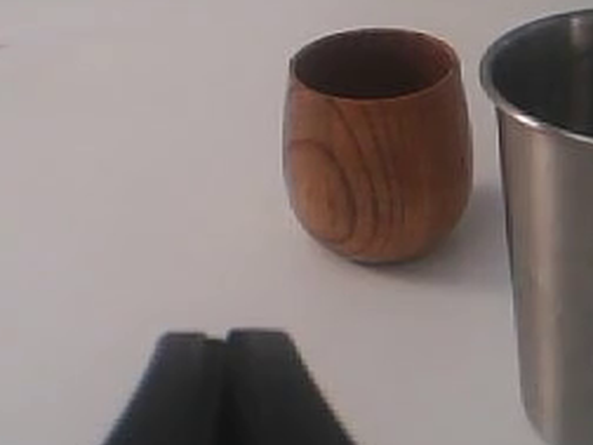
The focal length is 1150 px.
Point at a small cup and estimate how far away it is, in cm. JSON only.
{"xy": [377, 151], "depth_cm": 42.1}
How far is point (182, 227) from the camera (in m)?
0.49
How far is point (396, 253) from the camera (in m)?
0.45
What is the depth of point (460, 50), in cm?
62.6
